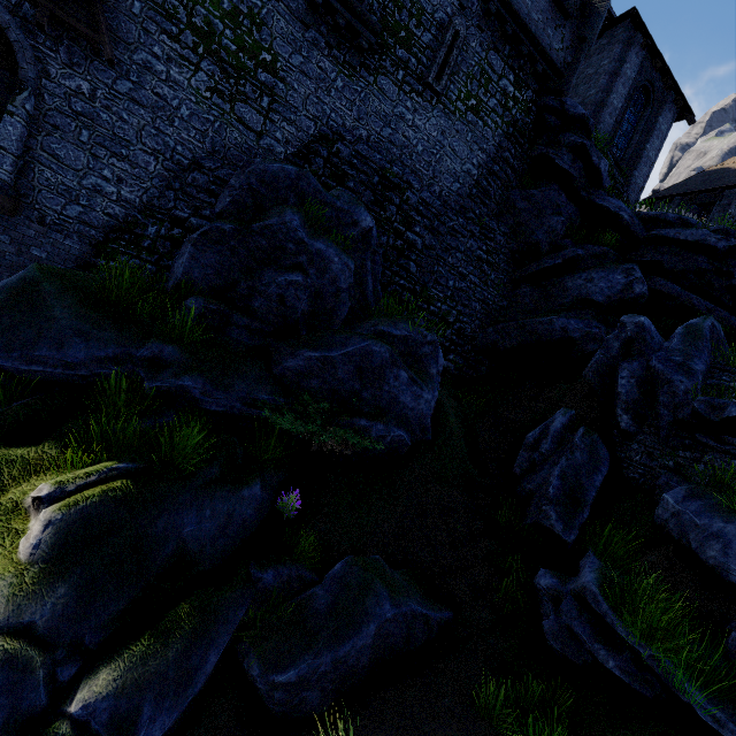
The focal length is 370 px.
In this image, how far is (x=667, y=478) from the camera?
8.52 meters

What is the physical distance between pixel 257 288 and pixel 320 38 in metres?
9.01

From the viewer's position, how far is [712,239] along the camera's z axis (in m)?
14.7

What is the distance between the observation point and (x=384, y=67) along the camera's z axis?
41.1 feet

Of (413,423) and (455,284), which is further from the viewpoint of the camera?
(455,284)

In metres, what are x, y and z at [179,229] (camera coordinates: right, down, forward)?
(-5.25, -3.87, 10.27)

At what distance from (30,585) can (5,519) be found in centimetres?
97

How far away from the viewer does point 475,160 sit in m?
14.9

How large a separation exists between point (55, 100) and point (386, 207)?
9.40 m

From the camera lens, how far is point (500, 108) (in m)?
14.9

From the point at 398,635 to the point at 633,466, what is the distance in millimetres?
7769

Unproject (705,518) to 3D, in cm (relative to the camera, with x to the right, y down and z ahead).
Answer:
(568, 252, 619)

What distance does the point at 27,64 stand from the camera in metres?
8.74

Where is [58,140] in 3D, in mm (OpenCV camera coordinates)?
(-7882, -5776, 9359)

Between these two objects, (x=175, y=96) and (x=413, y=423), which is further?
(x=175, y=96)

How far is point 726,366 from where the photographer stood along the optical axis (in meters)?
10.9

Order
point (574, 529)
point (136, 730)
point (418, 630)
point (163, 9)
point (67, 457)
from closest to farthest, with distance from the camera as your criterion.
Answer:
point (136, 730) → point (67, 457) → point (418, 630) → point (574, 529) → point (163, 9)

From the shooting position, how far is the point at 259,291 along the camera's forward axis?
27.8 feet

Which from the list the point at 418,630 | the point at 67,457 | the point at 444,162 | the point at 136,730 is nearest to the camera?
the point at 136,730

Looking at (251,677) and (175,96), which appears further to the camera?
(175,96)

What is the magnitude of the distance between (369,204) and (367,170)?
42.0 inches

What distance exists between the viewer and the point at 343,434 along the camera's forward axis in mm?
7602

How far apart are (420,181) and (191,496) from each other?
13099mm
